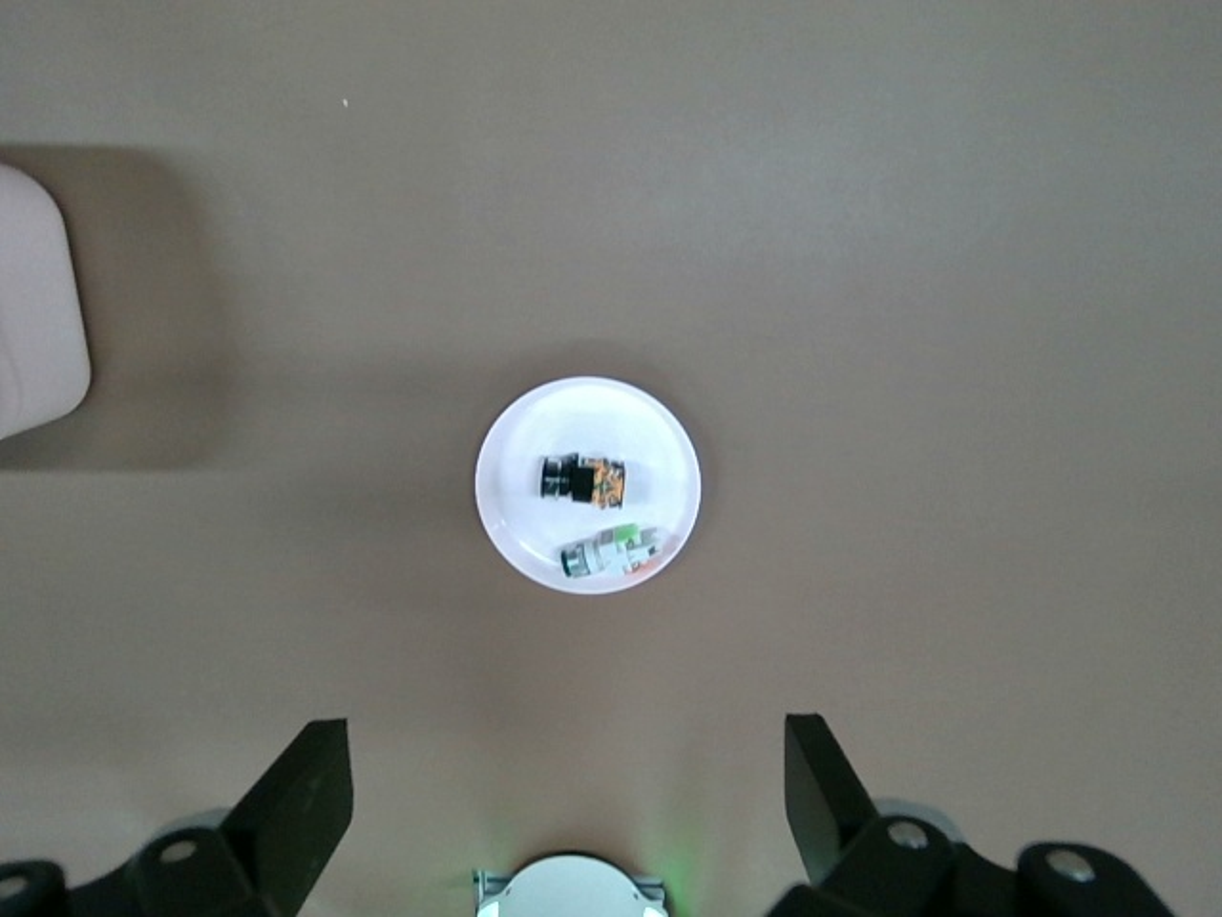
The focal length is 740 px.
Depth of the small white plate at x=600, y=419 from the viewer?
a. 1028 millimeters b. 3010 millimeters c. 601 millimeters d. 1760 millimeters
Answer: c
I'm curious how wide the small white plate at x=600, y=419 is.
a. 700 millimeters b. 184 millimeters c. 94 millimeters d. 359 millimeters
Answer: b
